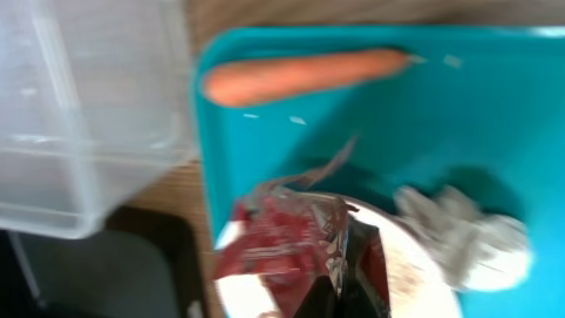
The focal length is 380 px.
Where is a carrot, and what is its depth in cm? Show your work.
Position in the image: (250, 82)
Edges: (205, 88), (405, 65)
Apparent span = sqrt((405 - 205)^2 + (88 - 65)^2) = 201 px
Real span: about 12.5 cm
Depth = focal length * real span / apparent span = 380 * 12.5 / 201 = 23.6 cm
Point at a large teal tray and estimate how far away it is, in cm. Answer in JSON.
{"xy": [563, 126], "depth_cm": 20.4}
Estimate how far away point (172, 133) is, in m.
0.283
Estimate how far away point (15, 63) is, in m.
0.317
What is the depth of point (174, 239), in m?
0.312
